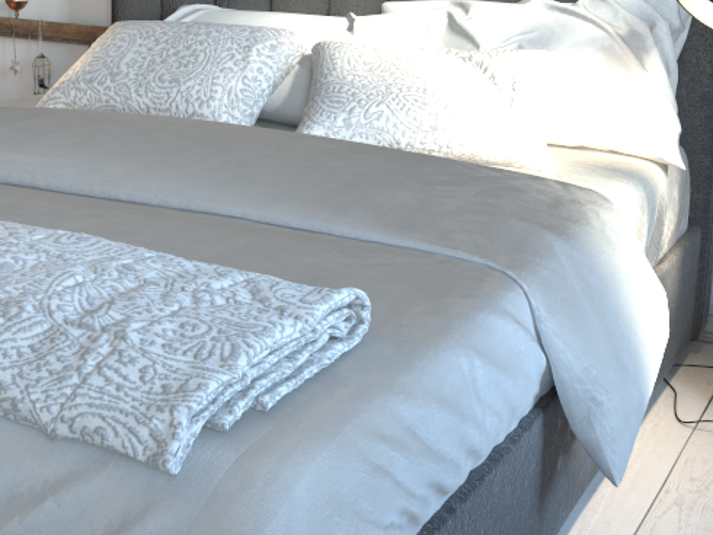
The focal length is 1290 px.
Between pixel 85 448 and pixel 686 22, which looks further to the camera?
pixel 686 22

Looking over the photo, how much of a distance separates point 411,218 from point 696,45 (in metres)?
1.24

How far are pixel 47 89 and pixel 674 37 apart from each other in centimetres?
197

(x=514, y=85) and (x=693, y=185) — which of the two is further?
(x=693, y=185)

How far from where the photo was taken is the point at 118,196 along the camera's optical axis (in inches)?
82.1

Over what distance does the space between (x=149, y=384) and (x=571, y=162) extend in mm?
1502

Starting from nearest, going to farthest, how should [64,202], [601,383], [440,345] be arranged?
1. [440,345]
2. [601,383]
3. [64,202]

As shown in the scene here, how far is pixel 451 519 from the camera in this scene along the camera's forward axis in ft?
5.19

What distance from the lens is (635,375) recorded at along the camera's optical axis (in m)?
1.96

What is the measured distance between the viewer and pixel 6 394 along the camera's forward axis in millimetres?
1291

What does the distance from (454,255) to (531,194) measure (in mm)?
391

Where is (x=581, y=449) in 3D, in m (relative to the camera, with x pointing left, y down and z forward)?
(-0.38, 0.31, 2.19)

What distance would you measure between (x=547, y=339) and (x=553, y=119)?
3.20 ft

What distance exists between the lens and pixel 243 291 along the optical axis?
148cm

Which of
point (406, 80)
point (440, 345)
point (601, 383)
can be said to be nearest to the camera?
point (440, 345)

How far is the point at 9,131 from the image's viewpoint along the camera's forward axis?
2.29m

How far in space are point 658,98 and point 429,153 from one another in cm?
54

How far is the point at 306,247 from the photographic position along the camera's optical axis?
185 centimetres

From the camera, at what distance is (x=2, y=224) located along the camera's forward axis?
1.68 metres

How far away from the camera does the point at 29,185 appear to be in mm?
2160

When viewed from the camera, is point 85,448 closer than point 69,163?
Yes

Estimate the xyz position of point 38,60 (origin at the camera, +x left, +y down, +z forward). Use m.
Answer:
(0.95, -0.62, 3.83)

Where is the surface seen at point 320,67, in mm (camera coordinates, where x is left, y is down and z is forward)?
(74, -417, 2666)
